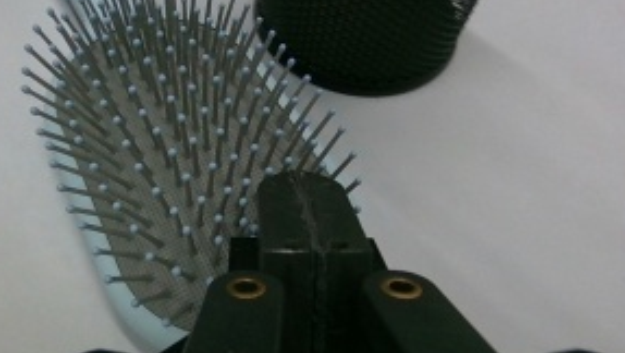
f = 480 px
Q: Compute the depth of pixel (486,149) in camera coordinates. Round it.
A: 0.17 m
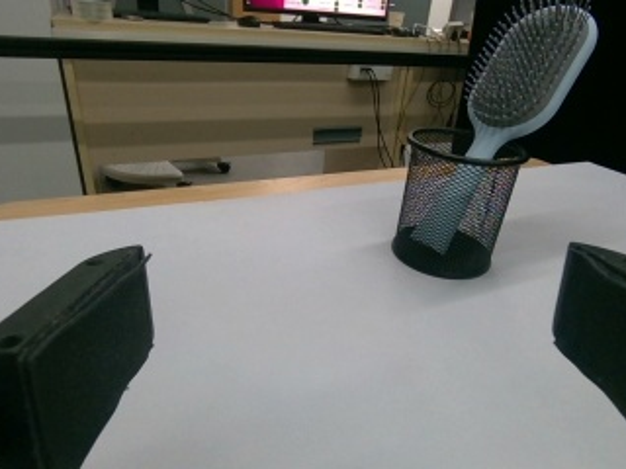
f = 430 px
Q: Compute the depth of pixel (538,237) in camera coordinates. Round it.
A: 0.42 m
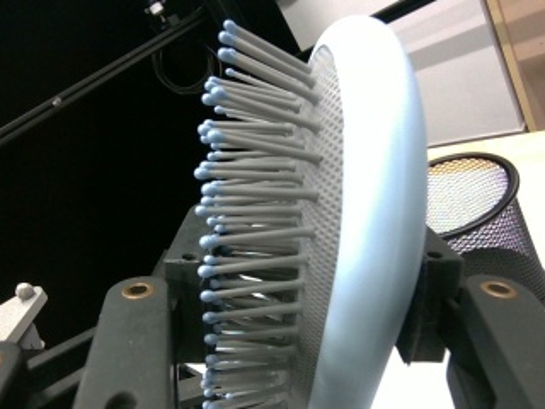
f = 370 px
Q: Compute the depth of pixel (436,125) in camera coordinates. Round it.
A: 1.51 m
